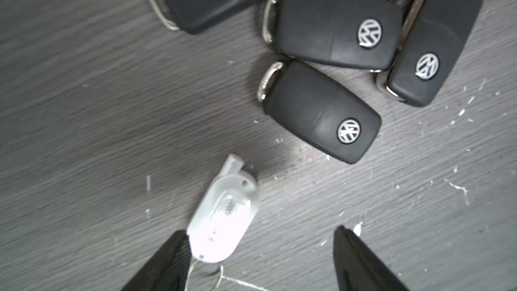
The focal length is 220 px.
<question>What is the depth value of the black car key located at x=306, y=101, in metres?</question>
<answer>0.110</answer>
<question>How far must the arm move sideways so the gripper is aligned with the black car key located at x=306, y=101, in metres? Use signs: + is right.</question>
<answer>+0.024</answer>
